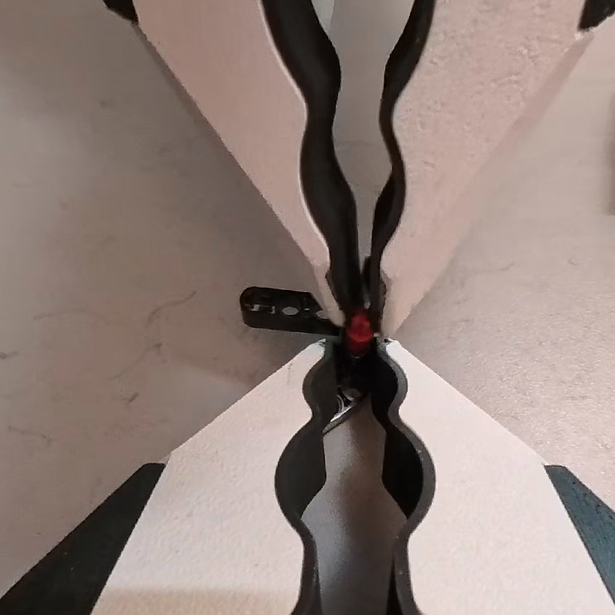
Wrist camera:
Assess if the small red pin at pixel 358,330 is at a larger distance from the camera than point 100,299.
no

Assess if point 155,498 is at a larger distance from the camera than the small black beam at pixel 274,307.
no

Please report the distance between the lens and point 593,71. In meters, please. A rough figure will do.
0.18m

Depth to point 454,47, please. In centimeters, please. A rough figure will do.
8cm

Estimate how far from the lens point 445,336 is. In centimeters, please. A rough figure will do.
15cm

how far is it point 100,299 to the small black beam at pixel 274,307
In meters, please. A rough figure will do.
0.05m

